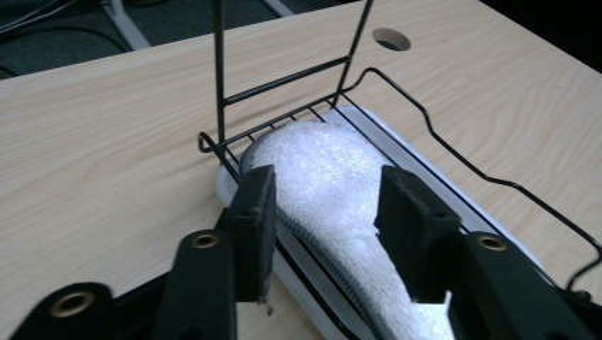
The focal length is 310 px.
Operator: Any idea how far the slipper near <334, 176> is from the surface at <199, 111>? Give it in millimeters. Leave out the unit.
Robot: 133
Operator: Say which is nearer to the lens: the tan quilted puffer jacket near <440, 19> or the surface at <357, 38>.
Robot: not in this picture
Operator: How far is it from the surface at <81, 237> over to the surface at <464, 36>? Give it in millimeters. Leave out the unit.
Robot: 475
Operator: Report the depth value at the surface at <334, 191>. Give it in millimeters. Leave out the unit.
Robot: 166
